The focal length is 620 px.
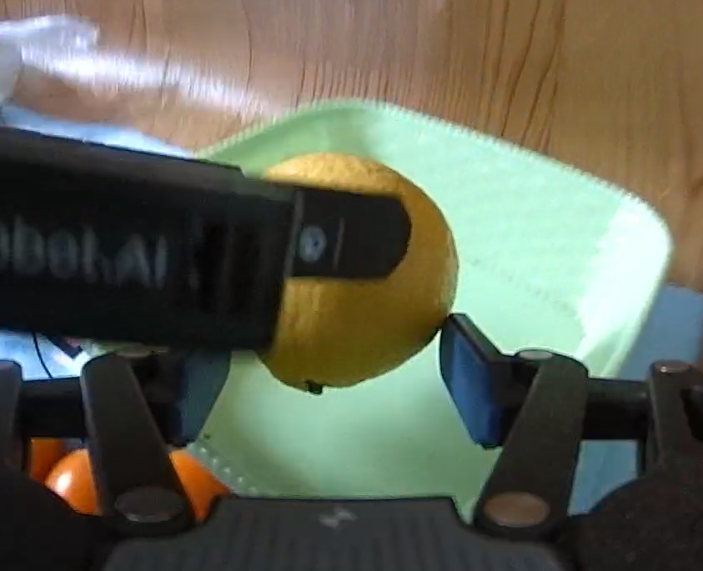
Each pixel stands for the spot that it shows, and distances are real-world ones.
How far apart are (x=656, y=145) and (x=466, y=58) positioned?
0.099m

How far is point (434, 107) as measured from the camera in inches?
11.96

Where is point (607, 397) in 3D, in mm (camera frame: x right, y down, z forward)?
(38, 18, 87)

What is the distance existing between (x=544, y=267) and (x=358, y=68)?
0.141m

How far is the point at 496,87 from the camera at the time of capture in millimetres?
279

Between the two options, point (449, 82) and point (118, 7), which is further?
point (118, 7)

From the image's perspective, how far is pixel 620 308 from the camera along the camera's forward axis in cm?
23.9

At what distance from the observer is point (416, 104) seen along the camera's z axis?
30.9 centimetres

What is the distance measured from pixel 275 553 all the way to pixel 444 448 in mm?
175

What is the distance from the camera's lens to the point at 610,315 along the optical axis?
0.242 m

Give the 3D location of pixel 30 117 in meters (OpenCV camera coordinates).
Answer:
(-0.204, -0.100, 0.346)

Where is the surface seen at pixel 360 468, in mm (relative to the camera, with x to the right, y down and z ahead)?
(3, 65, 214)

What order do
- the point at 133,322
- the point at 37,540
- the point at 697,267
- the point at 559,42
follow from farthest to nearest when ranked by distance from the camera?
the point at 697,267, the point at 559,42, the point at 133,322, the point at 37,540

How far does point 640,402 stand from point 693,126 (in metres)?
0.206

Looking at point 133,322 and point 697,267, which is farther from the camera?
point 697,267

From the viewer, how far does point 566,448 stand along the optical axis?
72 mm

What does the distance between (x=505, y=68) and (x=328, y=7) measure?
3.75 inches

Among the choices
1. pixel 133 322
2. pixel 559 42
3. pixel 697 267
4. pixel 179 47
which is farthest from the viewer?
pixel 179 47

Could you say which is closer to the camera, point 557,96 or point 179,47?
point 557,96

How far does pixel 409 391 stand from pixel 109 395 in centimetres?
16.8

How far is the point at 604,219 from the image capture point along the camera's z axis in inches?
9.55

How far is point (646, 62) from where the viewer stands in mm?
231

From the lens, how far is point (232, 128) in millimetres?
368
